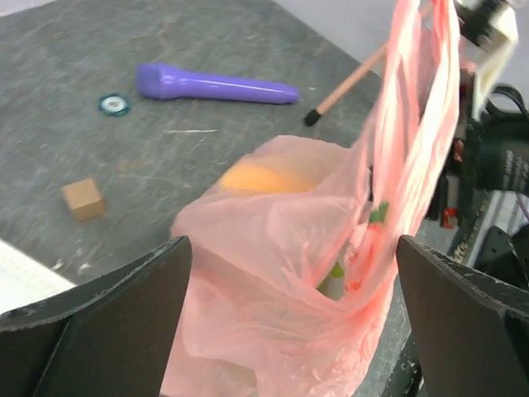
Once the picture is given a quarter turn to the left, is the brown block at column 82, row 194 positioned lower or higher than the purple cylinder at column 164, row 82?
lower

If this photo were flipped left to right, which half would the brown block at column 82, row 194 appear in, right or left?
right

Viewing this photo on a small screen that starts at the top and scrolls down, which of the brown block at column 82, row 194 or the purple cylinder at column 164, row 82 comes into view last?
the brown block

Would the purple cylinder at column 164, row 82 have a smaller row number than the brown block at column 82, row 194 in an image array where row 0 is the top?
yes

